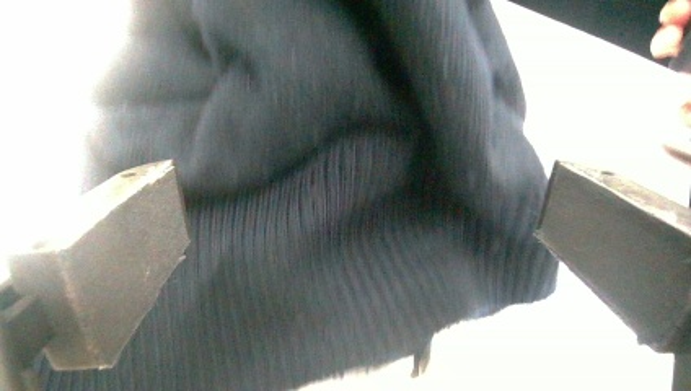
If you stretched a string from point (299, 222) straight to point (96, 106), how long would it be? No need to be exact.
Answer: 124 mm
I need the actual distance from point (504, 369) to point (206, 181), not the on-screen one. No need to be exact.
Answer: 147 mm
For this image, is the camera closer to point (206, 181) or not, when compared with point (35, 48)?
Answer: yep
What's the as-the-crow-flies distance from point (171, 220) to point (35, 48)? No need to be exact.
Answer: 224 mm
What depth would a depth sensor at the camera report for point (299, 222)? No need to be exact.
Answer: 146 mm
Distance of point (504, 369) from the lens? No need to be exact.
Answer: 144 mm
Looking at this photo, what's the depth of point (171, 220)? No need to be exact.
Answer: 79 mm
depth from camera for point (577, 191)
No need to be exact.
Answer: 73 mm
